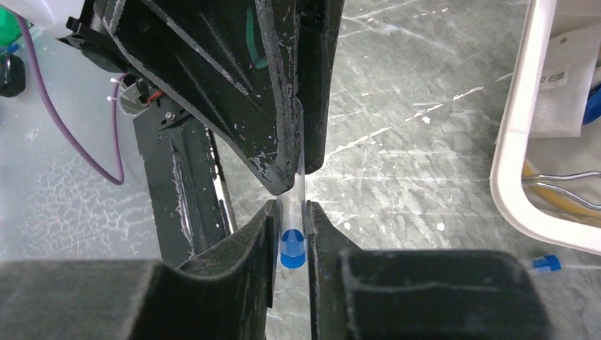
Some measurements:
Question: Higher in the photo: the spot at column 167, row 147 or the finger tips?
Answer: the spot at column 167, row 147

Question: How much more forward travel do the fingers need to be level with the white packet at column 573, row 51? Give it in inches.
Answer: 6.1

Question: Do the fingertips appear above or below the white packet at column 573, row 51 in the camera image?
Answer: below

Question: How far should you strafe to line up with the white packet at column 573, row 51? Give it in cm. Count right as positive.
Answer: 22.7

